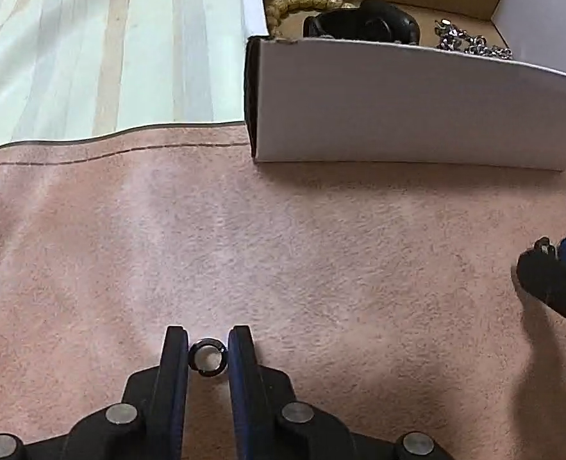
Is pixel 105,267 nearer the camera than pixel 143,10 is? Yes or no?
Yes

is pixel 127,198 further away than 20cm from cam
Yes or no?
No

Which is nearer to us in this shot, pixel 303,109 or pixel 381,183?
Pixel 303,109, by the look of it.

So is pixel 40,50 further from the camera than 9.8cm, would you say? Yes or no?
Yes

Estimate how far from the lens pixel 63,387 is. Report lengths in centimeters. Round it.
Maybe 12cm.

